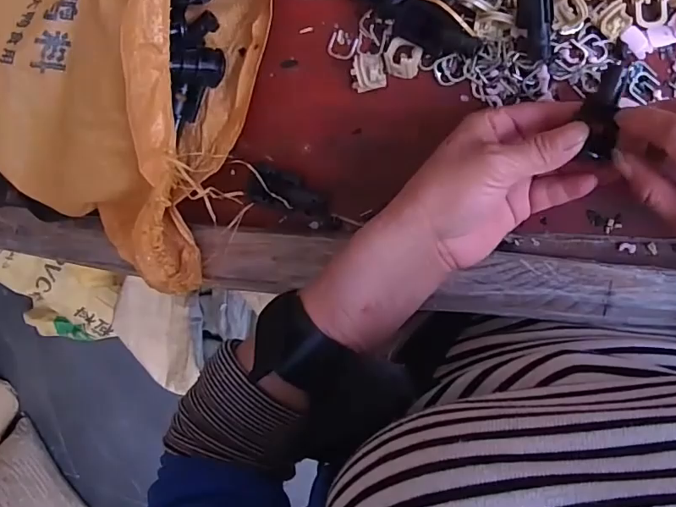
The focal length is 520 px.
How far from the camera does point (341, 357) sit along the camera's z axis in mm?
261

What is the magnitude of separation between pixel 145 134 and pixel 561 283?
265 mm

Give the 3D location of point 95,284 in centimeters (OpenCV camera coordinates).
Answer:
(-58.0, 7.5, 113.0)

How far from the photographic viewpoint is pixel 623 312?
11.35 inches

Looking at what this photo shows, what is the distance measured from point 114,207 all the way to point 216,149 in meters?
0.090

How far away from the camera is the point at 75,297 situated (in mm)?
1139

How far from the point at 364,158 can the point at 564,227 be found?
0.446 ft

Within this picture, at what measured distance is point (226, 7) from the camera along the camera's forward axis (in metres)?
0.344

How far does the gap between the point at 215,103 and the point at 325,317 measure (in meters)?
0.179

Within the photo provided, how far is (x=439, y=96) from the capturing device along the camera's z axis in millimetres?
312

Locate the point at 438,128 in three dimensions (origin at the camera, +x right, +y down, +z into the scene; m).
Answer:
(0.061, -0.078, 0.317)

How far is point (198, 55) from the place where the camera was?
32.3 cm

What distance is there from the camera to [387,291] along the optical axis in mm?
269

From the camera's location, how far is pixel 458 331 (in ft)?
1.141

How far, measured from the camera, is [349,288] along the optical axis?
268mm

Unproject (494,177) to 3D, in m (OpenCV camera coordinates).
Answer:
(0.075, -0.037, 0.243)

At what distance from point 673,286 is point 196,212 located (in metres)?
0.319
